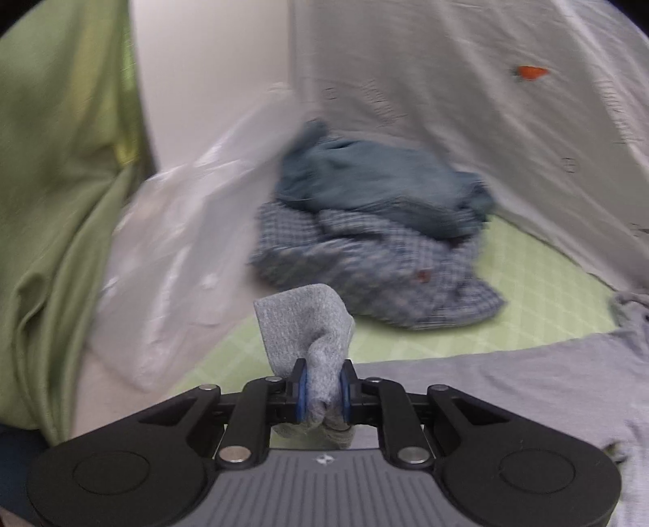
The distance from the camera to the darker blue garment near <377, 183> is 36 centimetres.
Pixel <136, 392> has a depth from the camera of 22 centimetres.
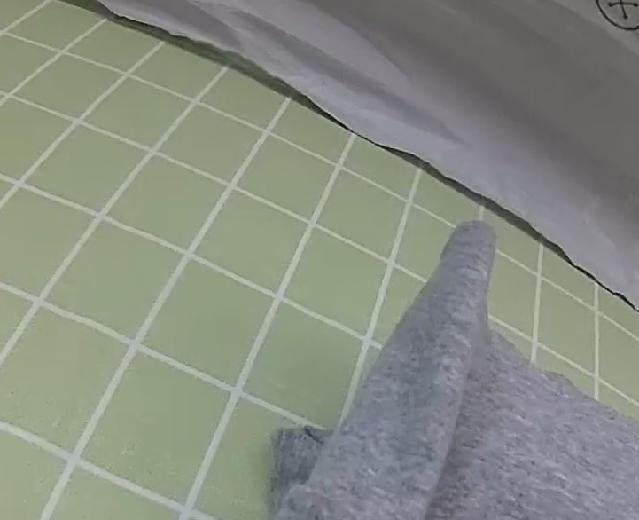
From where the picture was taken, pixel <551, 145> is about 36 centimetres away.
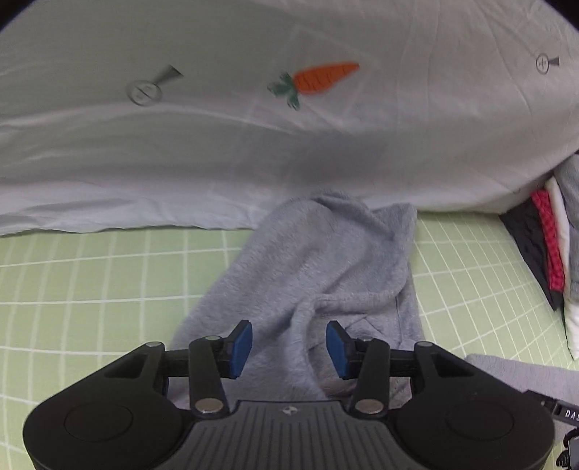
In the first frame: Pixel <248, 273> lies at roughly 34 centimetres from the camera.
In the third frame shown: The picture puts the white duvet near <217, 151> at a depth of 26 centimetres.
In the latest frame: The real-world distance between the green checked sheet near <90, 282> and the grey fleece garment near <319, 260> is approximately 22 centimetres.
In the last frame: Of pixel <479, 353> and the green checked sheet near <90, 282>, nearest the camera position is the green checked sheet near <90, 282>.
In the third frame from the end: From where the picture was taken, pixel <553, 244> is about 46 centimetres away.
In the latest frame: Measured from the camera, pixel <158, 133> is 23 centimetres away.
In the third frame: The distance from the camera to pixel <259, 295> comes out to 21 centimetres.
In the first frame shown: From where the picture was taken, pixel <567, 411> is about 23 centimetres away.
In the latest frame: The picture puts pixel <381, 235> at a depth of 28 centimetres.
